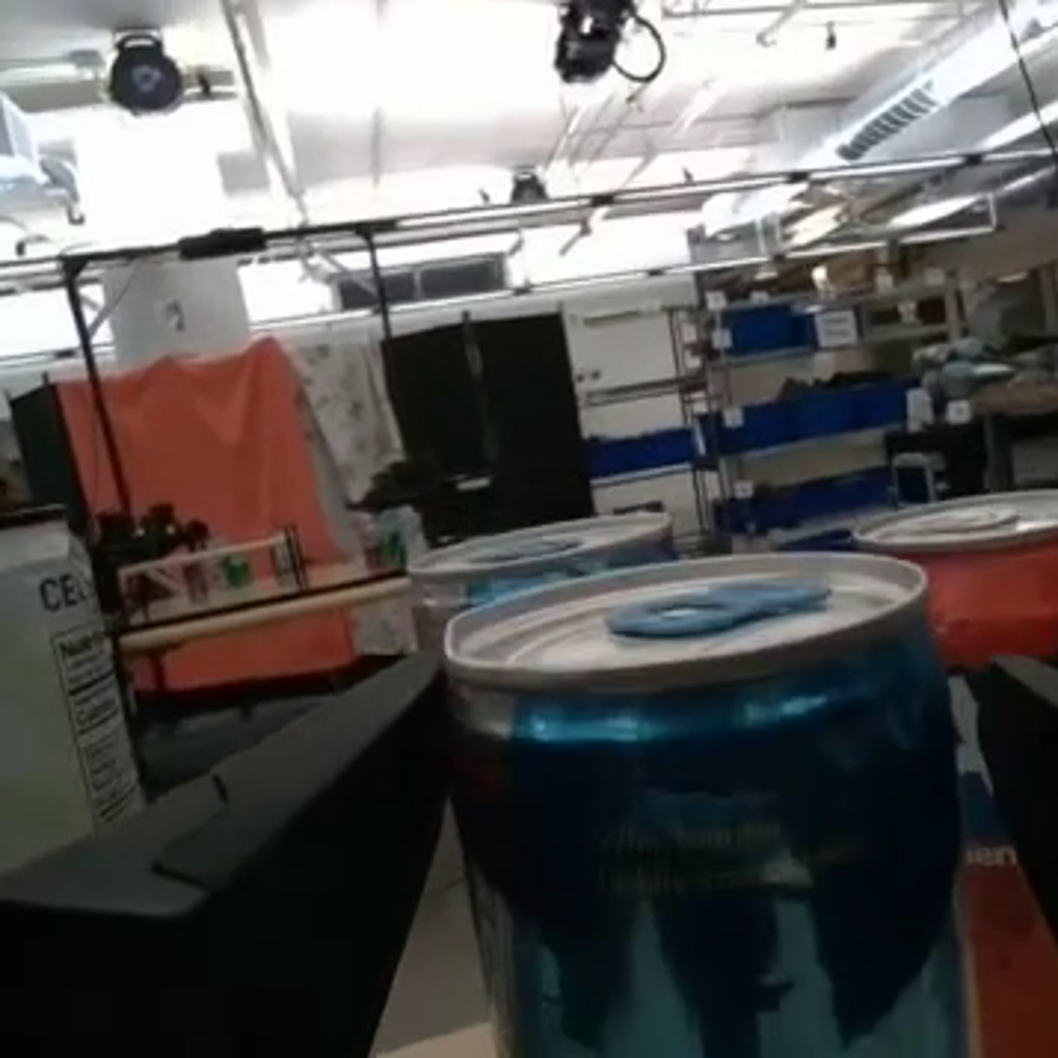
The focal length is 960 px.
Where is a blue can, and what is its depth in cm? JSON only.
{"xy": [712, 822], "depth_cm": 8.2}
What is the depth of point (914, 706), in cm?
9.0
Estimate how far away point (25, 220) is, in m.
4.485
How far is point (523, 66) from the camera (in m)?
4.422
